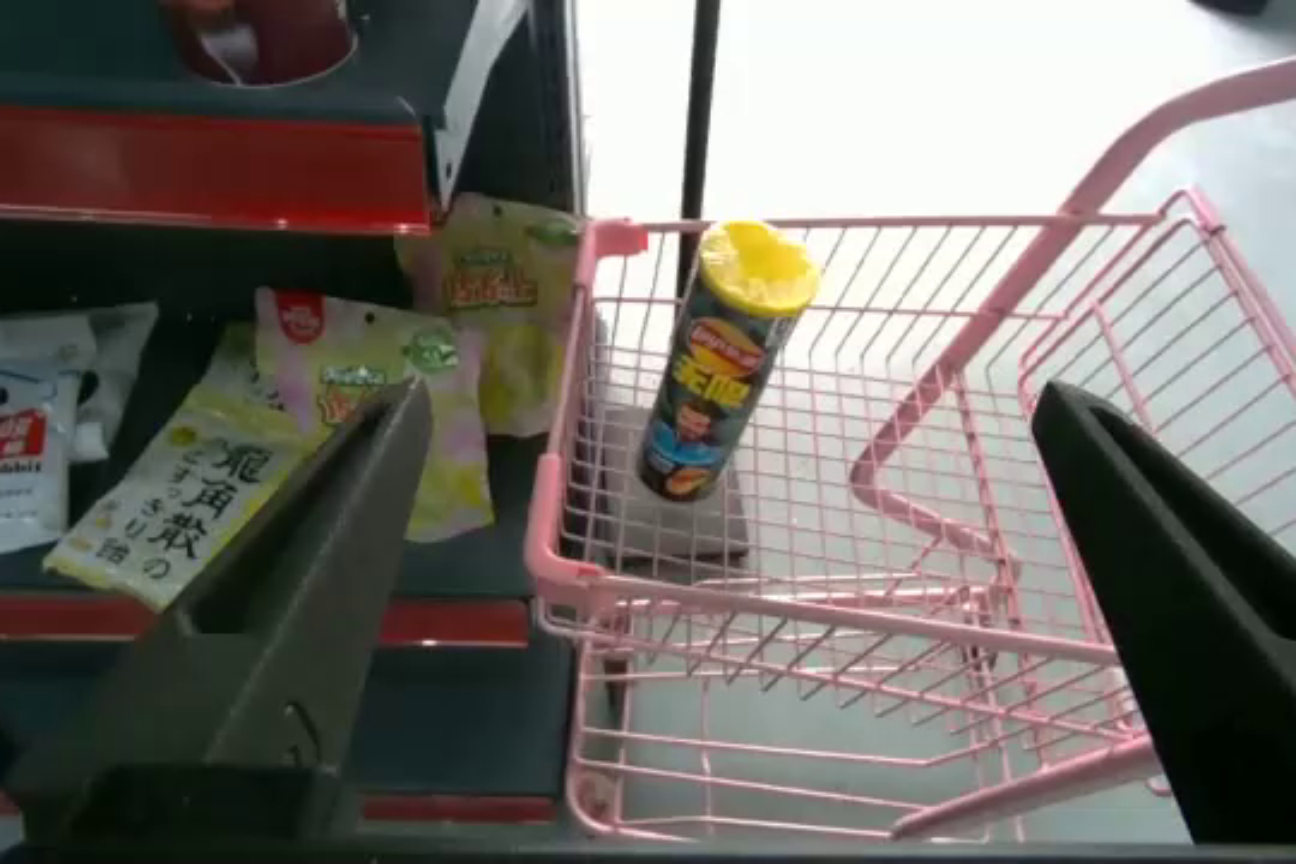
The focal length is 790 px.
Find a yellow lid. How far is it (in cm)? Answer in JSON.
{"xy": [754, 262], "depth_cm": 43.4}
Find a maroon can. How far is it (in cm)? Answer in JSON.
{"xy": [253, 44], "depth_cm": 28.2}
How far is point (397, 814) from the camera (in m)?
0.93
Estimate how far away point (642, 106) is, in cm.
206.8
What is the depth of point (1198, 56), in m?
2.49
